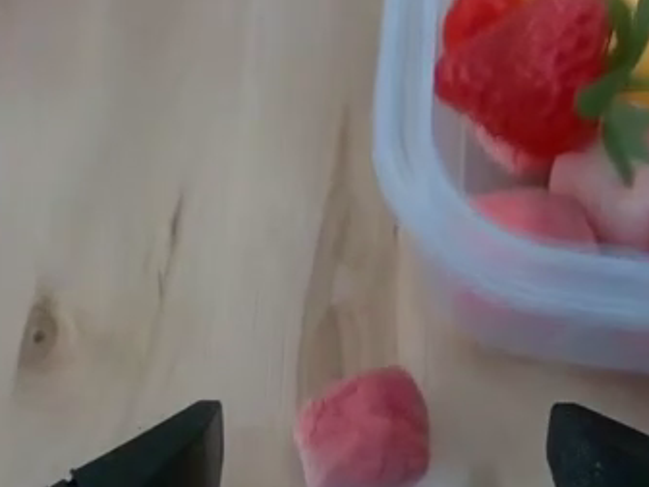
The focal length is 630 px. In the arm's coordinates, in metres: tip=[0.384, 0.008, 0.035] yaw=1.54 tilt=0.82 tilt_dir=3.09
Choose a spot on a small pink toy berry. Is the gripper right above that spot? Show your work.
Small pink toy berry: pixel (362, 435)
Where the gripper would land: (385, 442)
Offset right in the image: about -0.004 m
Offset up in the image: about 0.002 m
Image right, in the arm's axes = (cos(yaw), sin(yaw)) = (cos(1.54), sin(1.54)) = (0.031, 1.000)
Image up, in the arm's axes = (-sin(yaw), cos(yaw)) = (-1.000, 0.031)
Move = offset right * image right + offset up * image up = -0.004 * (0.031, 1.000) + 0.002 * (-1.000, 0.031) = (-0.002, -0.004) m
Target = tip + move = (0.384, 0.008) + (-0.002, -0.004) = (0.382, 0.004) m
Length of the move = sqrt((-0.002)^2 + (-0.004)^2) = 0.004 m
Lined up (within 0.02 m)? 0.004 < 0.02, so yes
